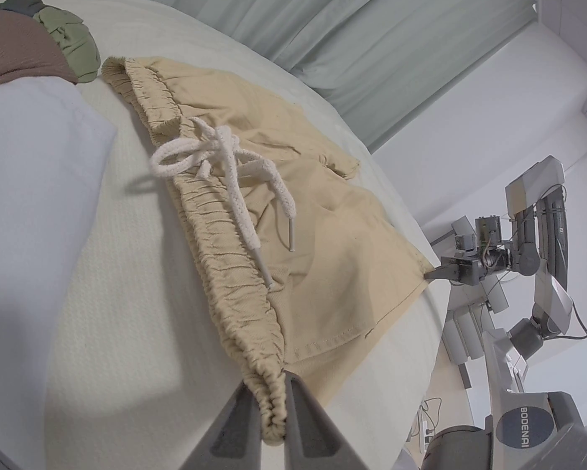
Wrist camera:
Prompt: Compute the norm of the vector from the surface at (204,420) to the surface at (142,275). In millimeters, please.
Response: 75 millimeters

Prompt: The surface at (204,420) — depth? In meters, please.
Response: 0.069 meters

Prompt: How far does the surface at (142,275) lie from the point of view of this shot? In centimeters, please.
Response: 8.9 centimeters

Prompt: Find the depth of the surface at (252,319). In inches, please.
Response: 3.4 inches

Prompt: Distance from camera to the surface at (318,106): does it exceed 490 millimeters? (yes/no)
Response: Yes

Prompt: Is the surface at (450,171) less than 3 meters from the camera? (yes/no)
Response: Yes

